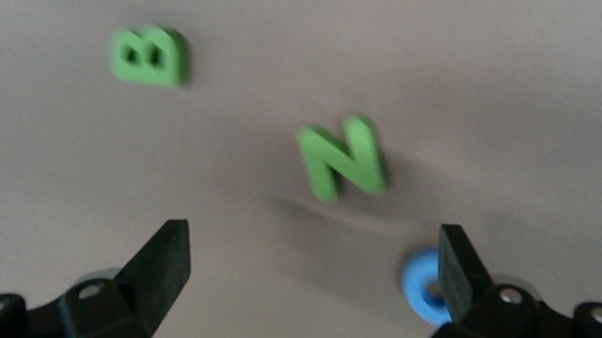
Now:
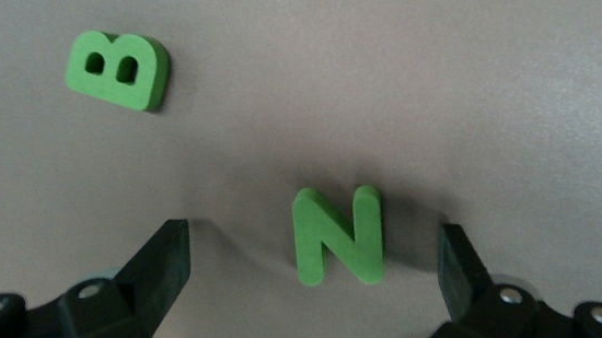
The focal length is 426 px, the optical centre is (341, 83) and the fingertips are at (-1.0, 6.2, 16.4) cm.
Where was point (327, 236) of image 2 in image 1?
[331, 159]
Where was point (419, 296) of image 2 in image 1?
[423, 202]
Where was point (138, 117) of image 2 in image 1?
[169, 93]
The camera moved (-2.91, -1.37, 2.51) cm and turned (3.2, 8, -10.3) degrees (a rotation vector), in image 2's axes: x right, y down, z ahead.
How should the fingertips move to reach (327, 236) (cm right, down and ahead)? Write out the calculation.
Match in image 1: (331, 159)
Lens distortion: small
Without the rotation = (331, 159) rotated by (-3.2, -8, 10.3) degrees = (255, 177)
Disparity in x = 255 - 327 = -72 px
Pixels from centre = 255 - 341 = -86 px
Depth = (focal length * move right - pixels from centre * move ahead) / disparity = (426 * (-2.91) - (-86) * 2.51) / (-72) = (-1239.66 - (-215.86)) / (-72) = -1023.8 / (-72) = 14.2 cm
Right of the camera = (x - centre x) * depth / focal length = (327 - 341) * 14.2 / 426 = -0.5 cm
Down from the camera = (y - centre y) * depth / focal length = (236 - 83) * 14.2 / 426 = 5.1 cm
Offset = (right, down, depth) - fingertips = (-0.5, 5.1, 14.2) - (-1.0, 6.2, 16.4) = (0.5, -1.1, -2.2) cm
Between the fingers? maybe
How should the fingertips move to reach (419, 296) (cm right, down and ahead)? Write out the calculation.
Match in image 1: (423, 202)
Lens distortion: small
Without the rotation = (423, 202) rotated by (-3.2, -8, 10.3) degrees = (339, 234)
Disparity in x = 339 - 419 = -80 px
Pixels from centre = 339 - 341 = -2 px
Depth = (focal length * move right - pixels from centre * move ahead) / disparity = (426 * (-2.91) - (-2) * 2.51) / (-80) = (-1239.66 - (-5.02)) / (-80) = -1234.64 / (-80) = 15.4 cm
Right of the camera = (x - centre x) * depth / focal length = (419 - 341) * 15.4 / 426 = 2.8 cm
Down from the camera = (y - centre y) * depth / focal length = (296 - 83) * 15.4 / 426 = 7.7 cm
Offset = (right, down, depth) - fingertips = (2.8, 7.7, 15.4) - (-1.0, 6.2, 16.4) = (3.8, 1.5, -1.0) cm
Between the fingers? maybe
